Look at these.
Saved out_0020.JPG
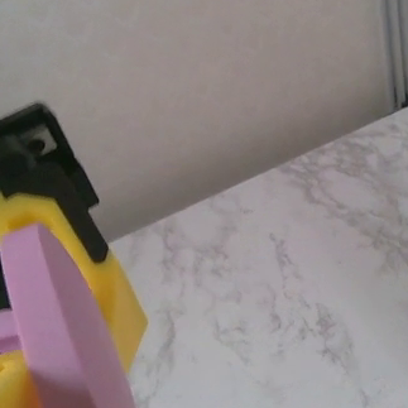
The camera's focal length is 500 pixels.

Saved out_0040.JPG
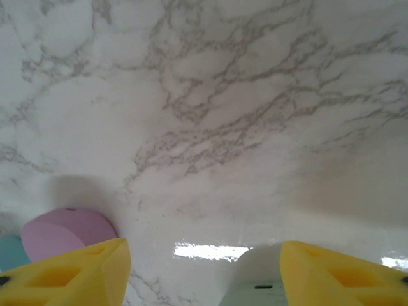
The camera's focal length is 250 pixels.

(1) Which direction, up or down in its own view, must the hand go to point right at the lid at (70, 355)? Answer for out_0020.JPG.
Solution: Up
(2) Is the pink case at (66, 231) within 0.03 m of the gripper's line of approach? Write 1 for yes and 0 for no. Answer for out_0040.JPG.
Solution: 0
